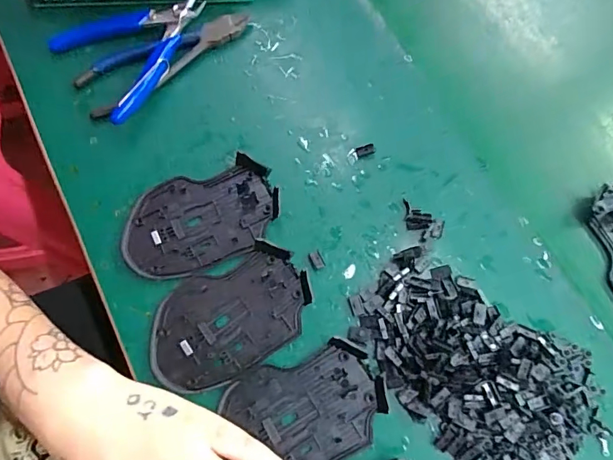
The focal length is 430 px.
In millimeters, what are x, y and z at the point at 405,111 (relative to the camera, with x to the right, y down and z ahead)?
(80, -96, 346)

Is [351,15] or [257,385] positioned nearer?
[257,385]

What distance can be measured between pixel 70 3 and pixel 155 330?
0.975 ft

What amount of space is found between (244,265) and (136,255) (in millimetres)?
78

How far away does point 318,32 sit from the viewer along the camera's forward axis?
1.197ft

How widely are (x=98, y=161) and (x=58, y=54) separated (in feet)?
0.350

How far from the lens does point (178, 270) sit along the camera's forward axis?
30.7 cm

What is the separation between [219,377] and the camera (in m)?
0.284

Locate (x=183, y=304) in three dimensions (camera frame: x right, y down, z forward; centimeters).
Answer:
(-8.6, 5.2, 29.9)

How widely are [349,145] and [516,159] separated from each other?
5.26 inches

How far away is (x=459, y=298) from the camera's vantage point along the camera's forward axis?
29.5 cm

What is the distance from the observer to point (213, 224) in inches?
12.47

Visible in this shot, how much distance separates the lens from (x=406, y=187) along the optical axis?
325mm

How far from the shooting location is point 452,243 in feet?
1.020

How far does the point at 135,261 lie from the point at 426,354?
211 millimetres

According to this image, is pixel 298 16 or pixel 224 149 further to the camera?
pixel 298 16

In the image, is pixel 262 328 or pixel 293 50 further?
pixel 293 50

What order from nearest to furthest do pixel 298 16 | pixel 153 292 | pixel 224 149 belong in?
pixel 153 292, pixel 224 149, pixel 298 16

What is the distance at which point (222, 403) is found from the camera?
0.278 meters

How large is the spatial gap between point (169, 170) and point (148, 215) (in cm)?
4.0

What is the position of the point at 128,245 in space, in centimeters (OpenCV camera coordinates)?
(-12.9, 1.1, 31.0)

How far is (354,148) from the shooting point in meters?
0.332

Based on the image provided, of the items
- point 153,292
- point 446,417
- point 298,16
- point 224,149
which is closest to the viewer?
point 446,417
